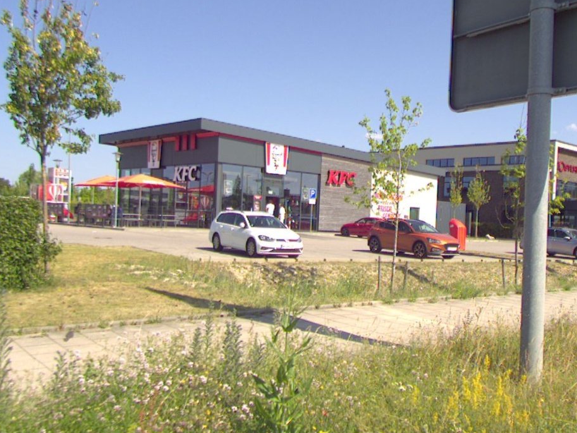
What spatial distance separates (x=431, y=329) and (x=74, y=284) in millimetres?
6121

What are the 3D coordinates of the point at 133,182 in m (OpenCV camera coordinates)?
(-9.76, -2.03, 40.24)

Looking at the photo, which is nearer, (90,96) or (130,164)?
(90,96)

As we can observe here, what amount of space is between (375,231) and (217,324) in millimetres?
19433

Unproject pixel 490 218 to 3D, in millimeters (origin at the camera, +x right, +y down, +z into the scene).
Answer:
(20399, 176, 62367)

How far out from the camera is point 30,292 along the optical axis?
31.9 feet

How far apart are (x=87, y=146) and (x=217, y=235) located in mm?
12004

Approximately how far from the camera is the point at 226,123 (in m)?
39.4

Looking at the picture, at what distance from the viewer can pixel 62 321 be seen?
7226 millimetres

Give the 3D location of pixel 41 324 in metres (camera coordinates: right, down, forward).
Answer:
(-2.77, 1.17, 7.16)

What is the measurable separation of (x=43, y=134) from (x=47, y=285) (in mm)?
2431

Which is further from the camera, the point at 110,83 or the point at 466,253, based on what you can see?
the point at 466,253

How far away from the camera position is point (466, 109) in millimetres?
7101

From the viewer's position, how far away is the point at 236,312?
8520mm

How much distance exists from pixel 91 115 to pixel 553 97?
7770mm

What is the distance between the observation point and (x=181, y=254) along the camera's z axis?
20177 mm

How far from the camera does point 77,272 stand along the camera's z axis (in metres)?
12.6

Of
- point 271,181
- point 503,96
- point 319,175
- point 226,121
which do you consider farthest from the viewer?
point 319,175

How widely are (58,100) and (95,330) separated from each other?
18.6 ft

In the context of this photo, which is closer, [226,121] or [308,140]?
[226,121]

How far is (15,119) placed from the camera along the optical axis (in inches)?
423

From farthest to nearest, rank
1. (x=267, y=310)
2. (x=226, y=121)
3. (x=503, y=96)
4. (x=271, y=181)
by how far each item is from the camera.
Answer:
(x=271, y=181) → (x=226, y=121) → (x=267, y=310) → (x=503, y=96)

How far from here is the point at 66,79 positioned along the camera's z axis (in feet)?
35.8
